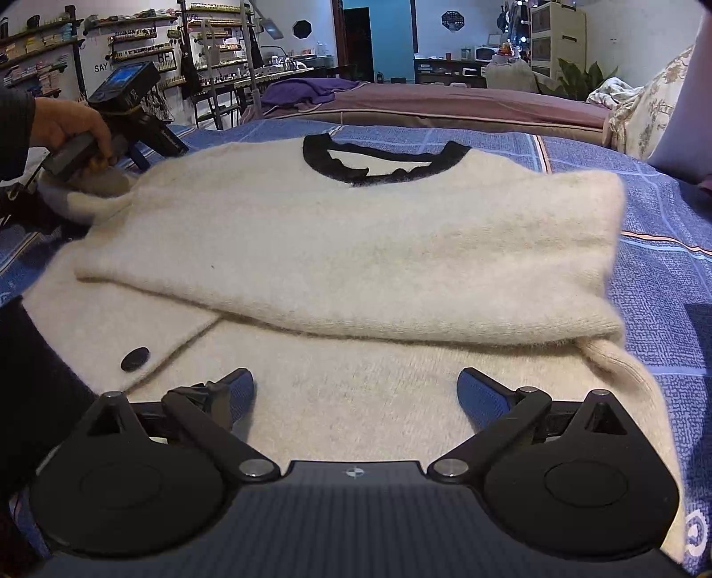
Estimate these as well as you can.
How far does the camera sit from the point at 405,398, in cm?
13.7 cm
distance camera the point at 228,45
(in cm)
353.1 cm
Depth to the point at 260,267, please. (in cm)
20.4 cm
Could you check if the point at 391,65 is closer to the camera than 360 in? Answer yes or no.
Yes
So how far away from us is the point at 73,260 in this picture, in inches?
9.4 in
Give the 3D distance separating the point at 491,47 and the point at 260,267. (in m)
5.129 m
